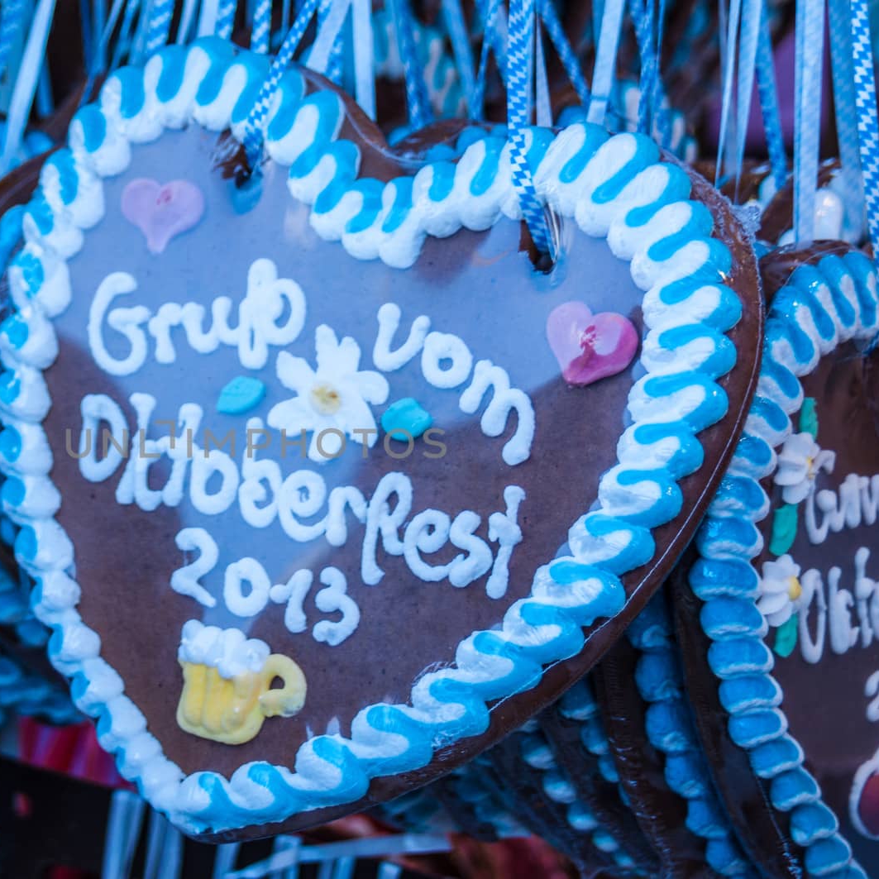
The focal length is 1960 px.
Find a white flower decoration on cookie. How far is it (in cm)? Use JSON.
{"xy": [329, 396], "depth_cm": 44.6}
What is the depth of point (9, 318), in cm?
48.8
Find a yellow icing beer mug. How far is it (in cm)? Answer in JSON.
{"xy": [239, 699], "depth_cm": 45.3}
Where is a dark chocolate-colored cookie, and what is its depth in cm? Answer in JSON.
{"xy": [319, 440], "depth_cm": 44.7}
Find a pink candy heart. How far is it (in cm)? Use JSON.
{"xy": [589, 341], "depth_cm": 40.7}
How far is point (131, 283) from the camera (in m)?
0.479
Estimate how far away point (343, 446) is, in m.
0.443
